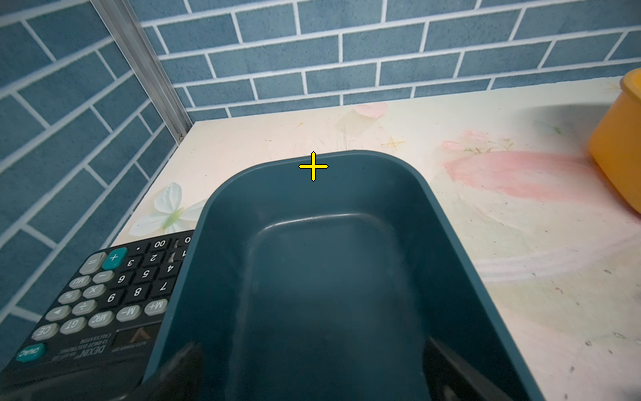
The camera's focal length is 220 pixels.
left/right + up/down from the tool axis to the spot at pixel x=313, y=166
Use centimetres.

left: 0.0; up: 3.4

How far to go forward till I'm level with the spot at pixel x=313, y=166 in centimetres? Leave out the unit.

13.2

